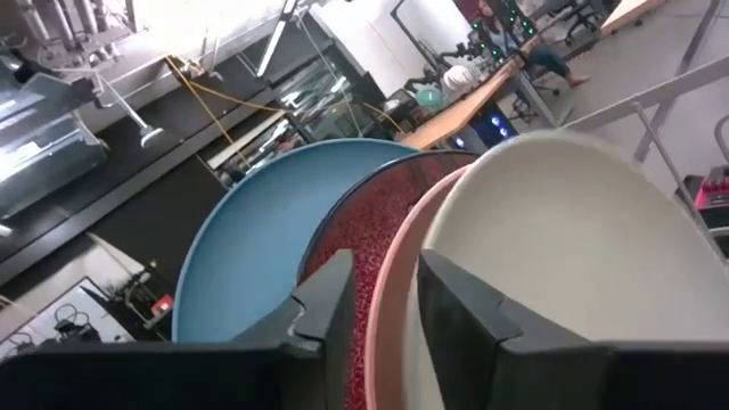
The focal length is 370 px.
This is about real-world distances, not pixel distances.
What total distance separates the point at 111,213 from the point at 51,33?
1760 millimetres

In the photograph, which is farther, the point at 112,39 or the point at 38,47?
the point at 112,39

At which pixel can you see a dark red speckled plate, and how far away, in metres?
[353,228], 0.187 metres

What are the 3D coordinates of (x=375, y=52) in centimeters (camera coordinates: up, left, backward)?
(164.8, -13.8, -411.0)

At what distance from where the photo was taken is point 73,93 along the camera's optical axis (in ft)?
9.699

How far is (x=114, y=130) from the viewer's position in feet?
12.622

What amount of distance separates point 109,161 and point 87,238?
2.644 ft

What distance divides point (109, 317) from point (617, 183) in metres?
3.214

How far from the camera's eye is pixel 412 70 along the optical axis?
4.061 metres

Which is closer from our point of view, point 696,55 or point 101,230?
point 696,55

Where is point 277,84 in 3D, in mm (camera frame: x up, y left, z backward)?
(1400, 1026, -4447)

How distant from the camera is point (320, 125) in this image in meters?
4.279

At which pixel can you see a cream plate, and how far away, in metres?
(558,262), 0.164 metres

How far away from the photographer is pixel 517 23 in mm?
3174

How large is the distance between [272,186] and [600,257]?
0.689 ft

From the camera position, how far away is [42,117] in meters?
2.895

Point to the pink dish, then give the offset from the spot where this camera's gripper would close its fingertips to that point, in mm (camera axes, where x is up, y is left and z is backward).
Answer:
(393, 297), offset (-15, 0, -20)

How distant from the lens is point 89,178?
12.105 feet

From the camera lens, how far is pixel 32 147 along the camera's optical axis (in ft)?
10.200

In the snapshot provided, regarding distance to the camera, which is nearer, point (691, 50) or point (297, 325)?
point (297, 325)
